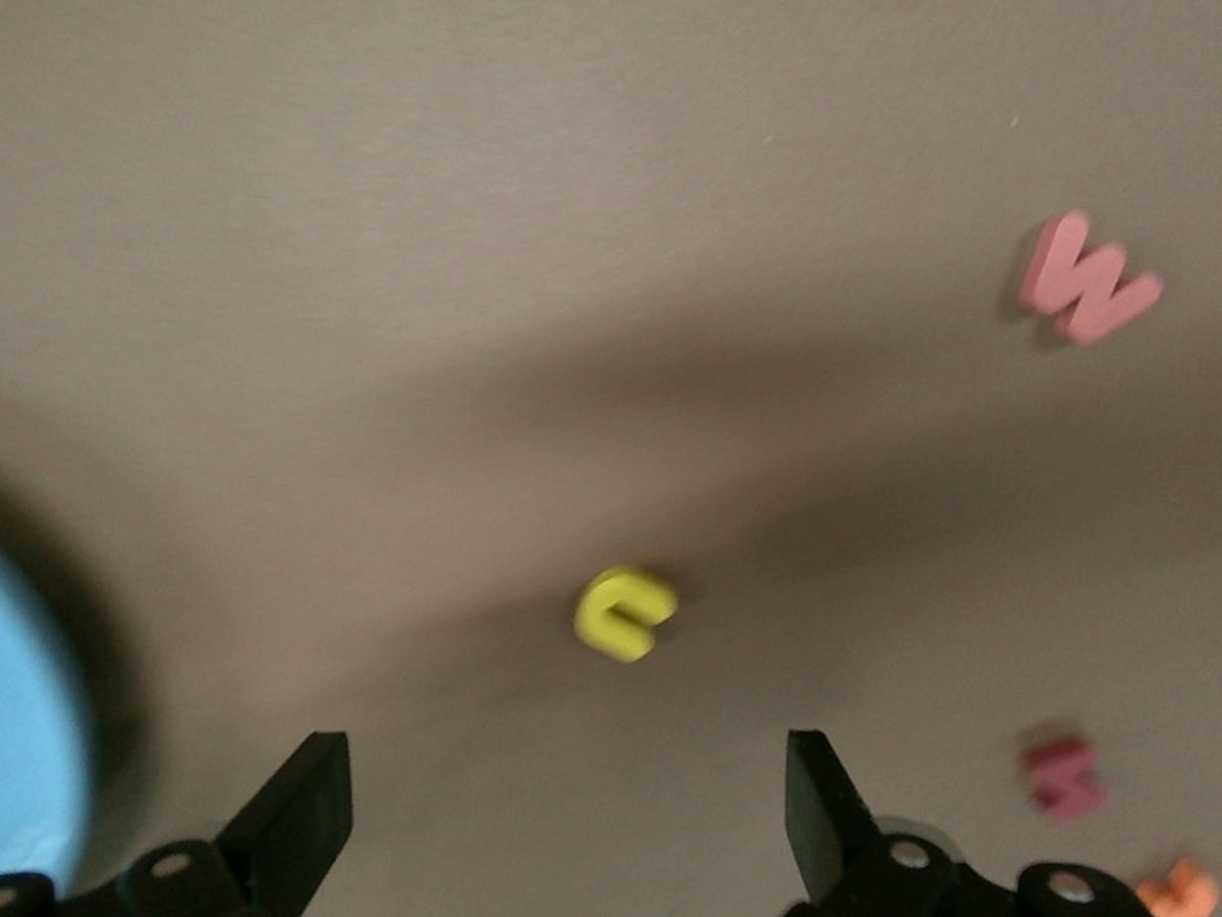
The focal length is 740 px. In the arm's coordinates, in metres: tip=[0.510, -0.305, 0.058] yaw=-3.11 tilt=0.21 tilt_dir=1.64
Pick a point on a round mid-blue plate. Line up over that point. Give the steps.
Round mid-blue plate: at (44, 707)
Where the gripper would land: (580, 620)
Offset right in the image ≈ -0.145 m
Offset up in the image ≈ -0.011 m
Image right, in the arm's axes = (cos(yaw), sin(yaw)) = (cos(-3.11), sin(-3.11)) = (-1.000, -0.032)
Image up, in the arm's axes = (-sin(yaw), cos(yaw)) = (0.032, -1.000)
Move = offset right × image right + offset up × image up = -0.145 × (-1.000, -0.032) + (-0.011) × (0.032, -1.000) = (0.145, 0.016) m
New position = tip + move = (0.510, -0.305) + (0.145, 0.016) = (0.655, -0.289) m
Distance to move = √(0.145² + 0.016²) = 0.146 m
Already lined up (within 0.02 m)? 0.146 ≥ 0.02, so no
